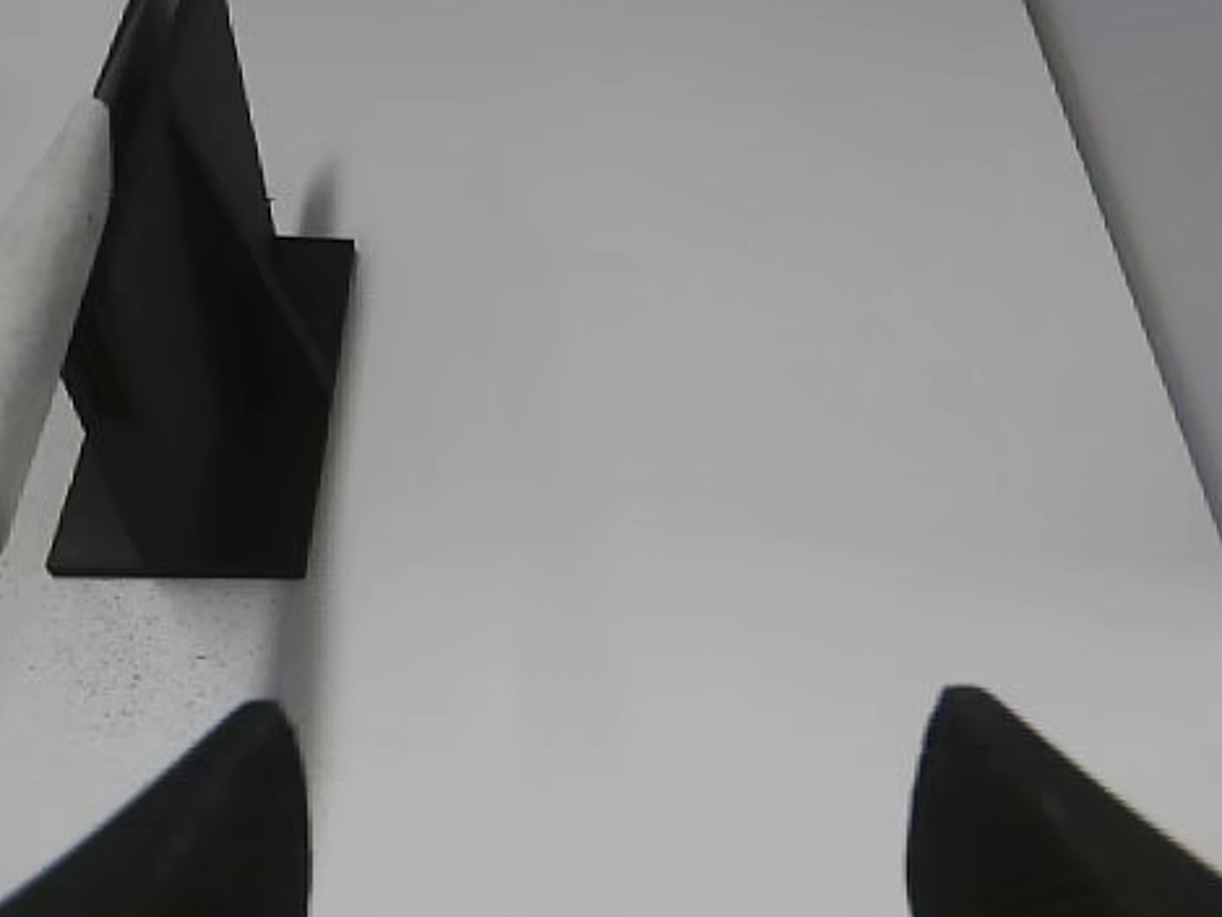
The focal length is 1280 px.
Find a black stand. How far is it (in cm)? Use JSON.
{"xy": [204, 350], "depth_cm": 38.8}
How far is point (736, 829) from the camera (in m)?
0.365
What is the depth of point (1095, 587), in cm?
41.9
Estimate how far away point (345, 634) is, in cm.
39.5
